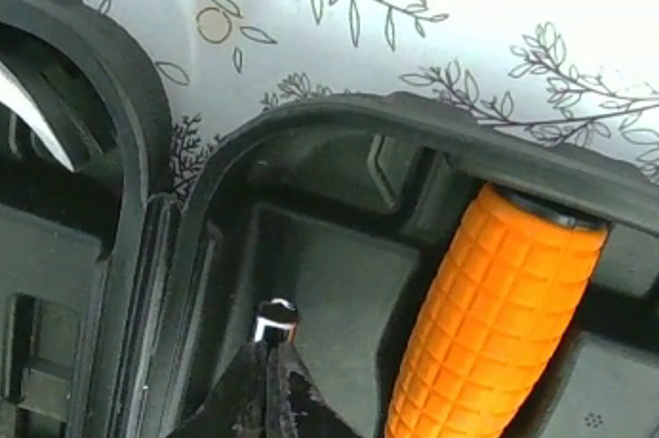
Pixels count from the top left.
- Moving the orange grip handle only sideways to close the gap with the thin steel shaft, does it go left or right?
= left
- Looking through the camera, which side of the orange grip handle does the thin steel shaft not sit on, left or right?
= right
